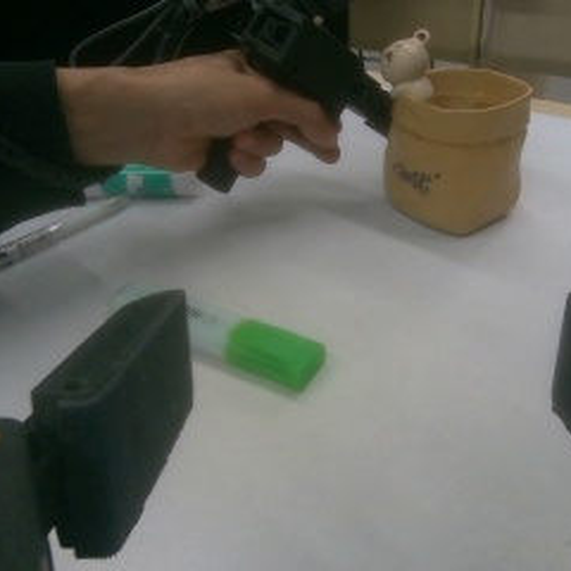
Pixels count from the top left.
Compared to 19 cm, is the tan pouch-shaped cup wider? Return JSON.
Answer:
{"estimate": false}
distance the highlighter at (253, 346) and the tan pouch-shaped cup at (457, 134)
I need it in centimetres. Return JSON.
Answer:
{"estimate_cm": 15.3}
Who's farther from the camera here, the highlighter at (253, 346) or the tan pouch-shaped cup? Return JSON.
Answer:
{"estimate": "tan pouch-shaped cup"}
